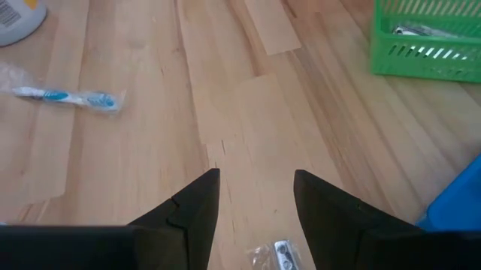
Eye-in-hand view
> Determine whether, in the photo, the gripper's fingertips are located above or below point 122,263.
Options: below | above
above
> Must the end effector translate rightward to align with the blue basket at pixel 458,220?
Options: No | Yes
Yes
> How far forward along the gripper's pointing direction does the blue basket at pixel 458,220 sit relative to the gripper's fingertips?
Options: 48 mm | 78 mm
48 mm
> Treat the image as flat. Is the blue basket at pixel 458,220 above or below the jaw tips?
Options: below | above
below
